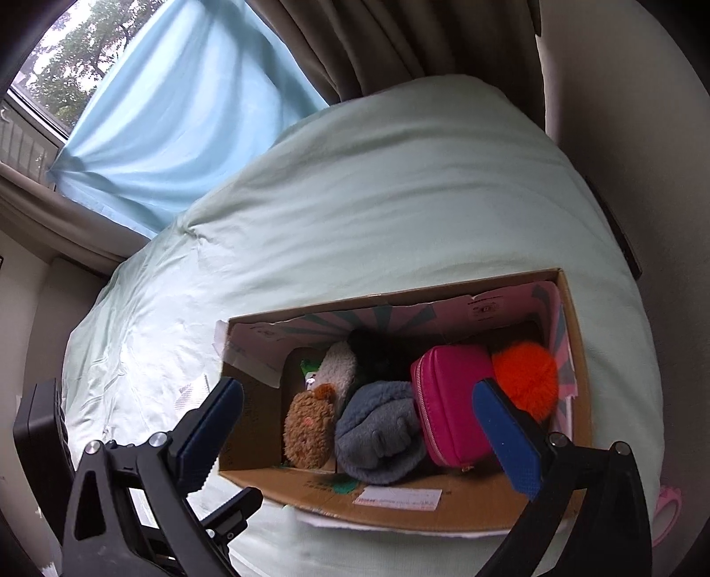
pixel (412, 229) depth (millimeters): 326
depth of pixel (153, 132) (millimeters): 619
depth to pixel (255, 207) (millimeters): 510
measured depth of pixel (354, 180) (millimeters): 402
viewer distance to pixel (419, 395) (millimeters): 197
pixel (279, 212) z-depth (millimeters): 464
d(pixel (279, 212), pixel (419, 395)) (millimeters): 403
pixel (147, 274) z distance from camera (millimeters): 732
